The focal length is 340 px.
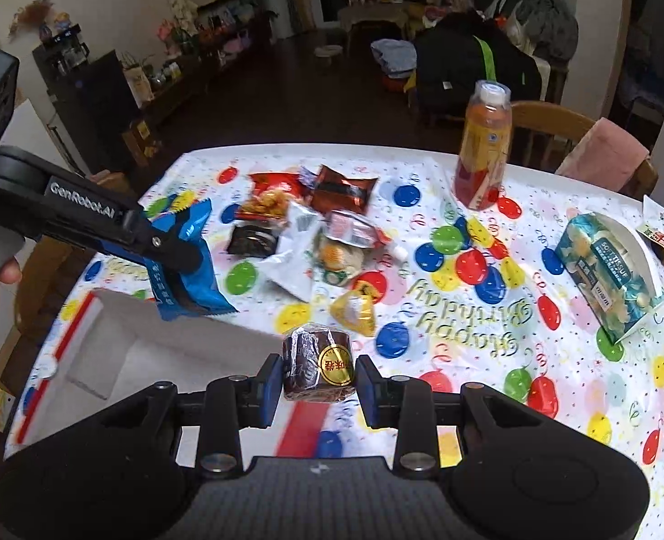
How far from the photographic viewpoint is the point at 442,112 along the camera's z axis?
1.744 metres

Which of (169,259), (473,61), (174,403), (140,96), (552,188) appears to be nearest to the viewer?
(174,403)

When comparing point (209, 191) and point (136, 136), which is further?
point (136, 136)

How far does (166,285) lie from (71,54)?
262.0 cm

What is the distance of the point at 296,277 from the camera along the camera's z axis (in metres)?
0.402

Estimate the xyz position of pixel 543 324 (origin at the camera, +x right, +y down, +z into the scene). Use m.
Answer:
(0.250, 0.061, 0.341)

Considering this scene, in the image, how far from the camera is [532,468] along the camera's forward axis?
0.048 m

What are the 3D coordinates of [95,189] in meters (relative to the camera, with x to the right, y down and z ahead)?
(-0.104, -0.037, 0.121)

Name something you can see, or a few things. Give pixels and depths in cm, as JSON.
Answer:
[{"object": "yellow wrapped snack", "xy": [356, 307], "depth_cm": 35.6}, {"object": "white box", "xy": [140, 341], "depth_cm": 39.6}, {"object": "teal tissue pack", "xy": [607, 269], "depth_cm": 30.4}, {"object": "small brown round cake", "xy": [317, 366], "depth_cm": 13.6}, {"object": "wooden chair", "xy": [549, 129], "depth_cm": 66.5}, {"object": "orange drink bottle", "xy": [482, 146], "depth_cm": 38.9}]

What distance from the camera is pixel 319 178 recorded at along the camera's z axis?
19.75 inches

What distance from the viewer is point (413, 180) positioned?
52.4 cm

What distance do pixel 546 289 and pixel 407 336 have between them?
0.658 feet

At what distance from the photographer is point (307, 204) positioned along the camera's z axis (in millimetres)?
488

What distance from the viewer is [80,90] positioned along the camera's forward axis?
1484 millimetres

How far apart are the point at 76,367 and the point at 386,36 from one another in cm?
351.0

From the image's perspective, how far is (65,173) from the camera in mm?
108

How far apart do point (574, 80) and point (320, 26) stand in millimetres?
3865

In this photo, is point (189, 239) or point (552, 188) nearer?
point (189, 239)
